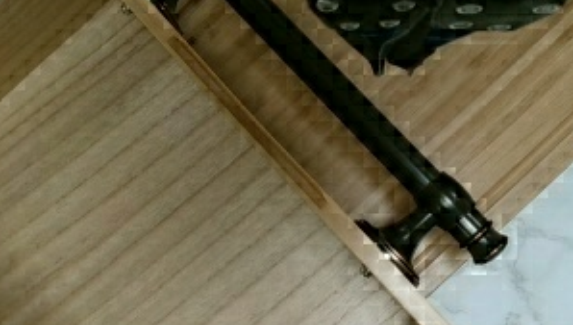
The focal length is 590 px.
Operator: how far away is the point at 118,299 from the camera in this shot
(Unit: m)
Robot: Its depth is about 0.428 meters.
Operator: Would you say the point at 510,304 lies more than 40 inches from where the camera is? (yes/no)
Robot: no
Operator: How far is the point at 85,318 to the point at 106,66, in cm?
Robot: 18.9 centimeters
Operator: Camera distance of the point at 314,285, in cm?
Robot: Roughly 41.5 centimeters.
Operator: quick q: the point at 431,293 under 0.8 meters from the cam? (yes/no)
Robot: yes
